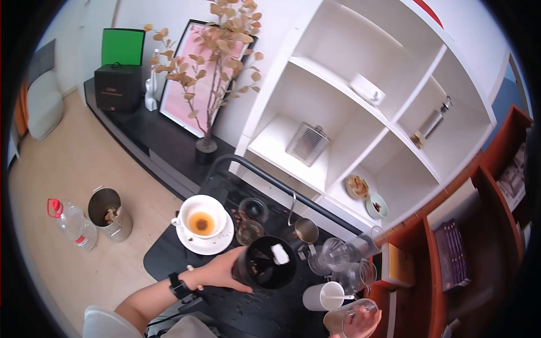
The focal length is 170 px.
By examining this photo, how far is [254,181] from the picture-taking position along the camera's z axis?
0.942 meters

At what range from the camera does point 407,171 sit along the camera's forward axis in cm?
91.2

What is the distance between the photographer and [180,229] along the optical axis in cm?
36.1

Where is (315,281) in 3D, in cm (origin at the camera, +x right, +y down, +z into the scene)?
(11.7, 32.3, 40.7)

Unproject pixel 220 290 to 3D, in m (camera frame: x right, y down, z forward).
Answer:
(-0.126, 0.287, 0.320)

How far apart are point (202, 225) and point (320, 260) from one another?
0.349 m

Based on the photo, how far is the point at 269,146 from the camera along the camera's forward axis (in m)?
0.784

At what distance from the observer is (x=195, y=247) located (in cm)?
34.6

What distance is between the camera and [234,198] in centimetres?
50.6

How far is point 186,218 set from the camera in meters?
0.349

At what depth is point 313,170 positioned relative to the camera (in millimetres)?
740

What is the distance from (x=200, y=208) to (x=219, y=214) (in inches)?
1.98

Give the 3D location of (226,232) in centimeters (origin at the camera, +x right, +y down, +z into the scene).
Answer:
(-12.0, 16.3, 40.7)

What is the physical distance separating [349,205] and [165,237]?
681 millimetres

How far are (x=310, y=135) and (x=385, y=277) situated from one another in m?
0.676

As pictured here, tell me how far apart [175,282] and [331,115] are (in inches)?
41.80

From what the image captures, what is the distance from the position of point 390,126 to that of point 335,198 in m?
0.371

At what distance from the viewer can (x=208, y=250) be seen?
35.4 cm
